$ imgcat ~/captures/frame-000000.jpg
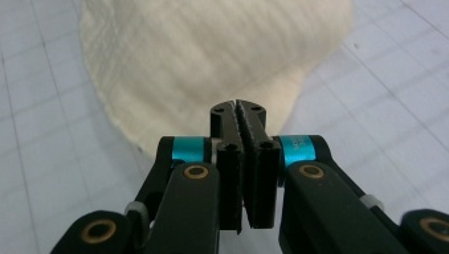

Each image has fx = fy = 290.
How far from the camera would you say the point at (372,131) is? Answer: 12.9 cm
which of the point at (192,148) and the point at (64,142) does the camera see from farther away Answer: the point at (64,142)
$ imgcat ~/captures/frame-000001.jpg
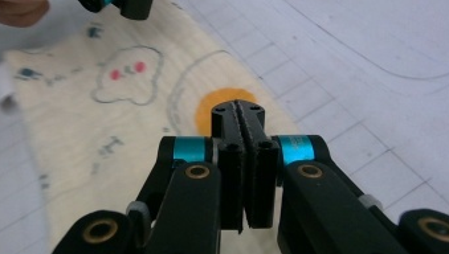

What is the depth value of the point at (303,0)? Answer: 21.0 cm
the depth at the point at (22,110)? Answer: 20.8 cm
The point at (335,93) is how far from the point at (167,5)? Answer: 15.3 cm
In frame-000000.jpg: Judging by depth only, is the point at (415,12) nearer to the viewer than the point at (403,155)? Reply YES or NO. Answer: NO
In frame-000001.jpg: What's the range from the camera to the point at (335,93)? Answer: 16.7 cm
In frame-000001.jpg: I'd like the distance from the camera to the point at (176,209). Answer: 5.8 cm
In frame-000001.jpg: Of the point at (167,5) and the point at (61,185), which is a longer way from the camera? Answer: the point at (167,5)
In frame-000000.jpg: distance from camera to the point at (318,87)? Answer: 13.9 cm
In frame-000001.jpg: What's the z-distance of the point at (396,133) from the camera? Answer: 14.9 cm
